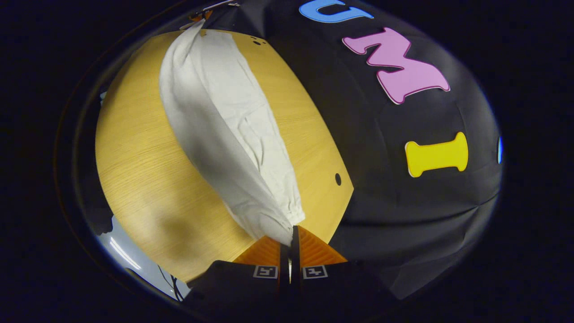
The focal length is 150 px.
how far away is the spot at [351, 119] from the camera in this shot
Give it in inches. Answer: about 23.8 in
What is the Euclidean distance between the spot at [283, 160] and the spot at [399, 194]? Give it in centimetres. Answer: about 65.8 cm
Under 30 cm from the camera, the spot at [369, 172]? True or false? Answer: false
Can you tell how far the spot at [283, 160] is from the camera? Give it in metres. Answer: about 0.352 m
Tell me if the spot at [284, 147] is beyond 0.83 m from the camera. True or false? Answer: false
